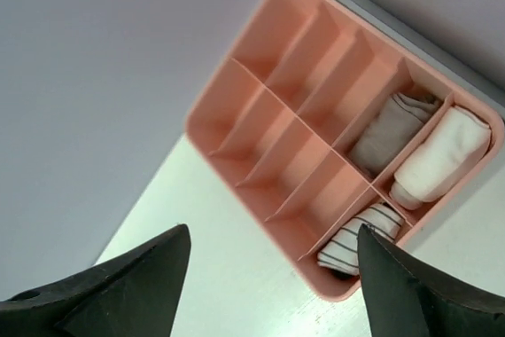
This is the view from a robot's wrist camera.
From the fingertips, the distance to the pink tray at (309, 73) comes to thirty-six centimetres.
